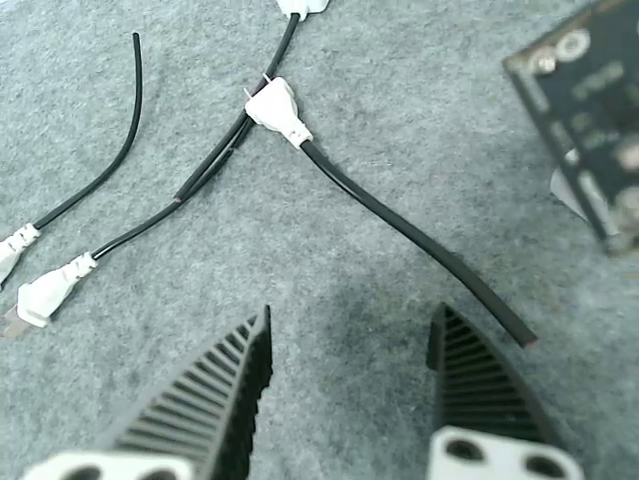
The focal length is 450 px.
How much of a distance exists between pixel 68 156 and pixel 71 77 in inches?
2.13

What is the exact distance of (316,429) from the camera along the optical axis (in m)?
0.15

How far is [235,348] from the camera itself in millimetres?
109

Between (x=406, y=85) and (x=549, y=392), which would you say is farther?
(x=406, y=85)

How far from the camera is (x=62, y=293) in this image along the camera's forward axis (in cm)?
18.3

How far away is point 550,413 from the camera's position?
0.13 metres

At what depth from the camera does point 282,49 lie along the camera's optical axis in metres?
0.21

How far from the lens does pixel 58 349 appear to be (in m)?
0.18

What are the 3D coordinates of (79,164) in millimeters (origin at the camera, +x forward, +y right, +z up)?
(222, -117, 38)

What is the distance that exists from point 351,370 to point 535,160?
9.8cm

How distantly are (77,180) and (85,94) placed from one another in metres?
0.05

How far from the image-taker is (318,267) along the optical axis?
168 millimetres

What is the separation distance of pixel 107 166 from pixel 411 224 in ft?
0.48

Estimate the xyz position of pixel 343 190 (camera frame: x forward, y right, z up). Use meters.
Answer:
(0.173, 0.010, 0.020)

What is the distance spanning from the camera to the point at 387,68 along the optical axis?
0.633ft

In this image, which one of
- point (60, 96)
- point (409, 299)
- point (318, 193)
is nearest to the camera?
point (409, 299)

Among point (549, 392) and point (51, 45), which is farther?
point (51, 45)

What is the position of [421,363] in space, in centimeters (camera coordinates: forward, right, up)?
(14.6, 3.4, -3.9)

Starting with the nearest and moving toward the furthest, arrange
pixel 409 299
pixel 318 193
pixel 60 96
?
pixel 409 299
pixel 318 193
pixel 60 96

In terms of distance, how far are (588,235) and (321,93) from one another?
0.12 m

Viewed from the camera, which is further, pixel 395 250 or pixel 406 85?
pixel 406 85

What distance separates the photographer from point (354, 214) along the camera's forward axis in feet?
0.56

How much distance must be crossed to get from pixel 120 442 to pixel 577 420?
0.400 ft
